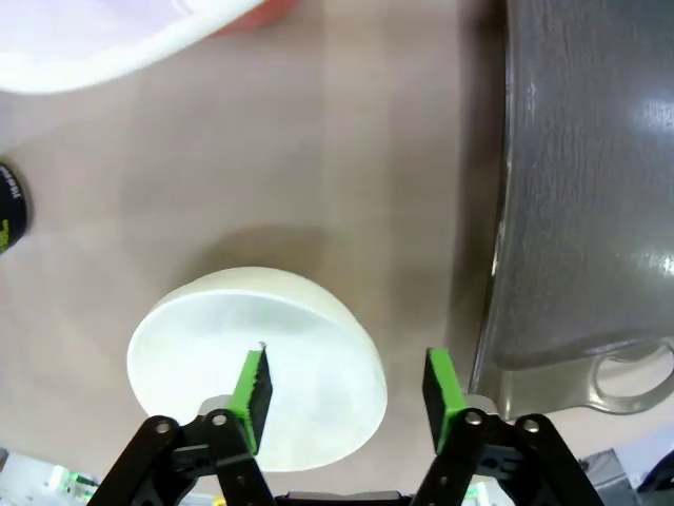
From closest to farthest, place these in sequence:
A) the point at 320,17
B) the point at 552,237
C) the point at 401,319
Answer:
the point at 320,17 < the point at 552,237 < the point at 401,319

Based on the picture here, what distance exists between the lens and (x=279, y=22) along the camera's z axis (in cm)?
12.6

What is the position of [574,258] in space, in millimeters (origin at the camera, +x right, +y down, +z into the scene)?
(120, -1, 173)

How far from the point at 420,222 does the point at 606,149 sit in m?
0.099

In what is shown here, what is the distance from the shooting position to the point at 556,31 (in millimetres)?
122

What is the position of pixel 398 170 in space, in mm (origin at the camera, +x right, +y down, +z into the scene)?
(23, -38, 155)

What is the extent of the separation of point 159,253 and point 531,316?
19.5cm

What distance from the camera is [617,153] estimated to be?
146mm

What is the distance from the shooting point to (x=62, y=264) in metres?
0.172

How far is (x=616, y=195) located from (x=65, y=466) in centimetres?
51.1

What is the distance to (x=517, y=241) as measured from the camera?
16.8cm

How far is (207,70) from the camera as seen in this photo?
13.3 centimetres

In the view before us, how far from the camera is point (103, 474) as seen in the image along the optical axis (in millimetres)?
281

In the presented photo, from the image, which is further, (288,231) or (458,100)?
(288,231)

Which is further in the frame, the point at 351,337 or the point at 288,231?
the point at 288,231

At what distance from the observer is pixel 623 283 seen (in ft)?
0.596

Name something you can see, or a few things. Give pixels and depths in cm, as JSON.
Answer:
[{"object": "tray", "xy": [590, 211], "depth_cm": 16.0}]

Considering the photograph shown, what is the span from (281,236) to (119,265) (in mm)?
88
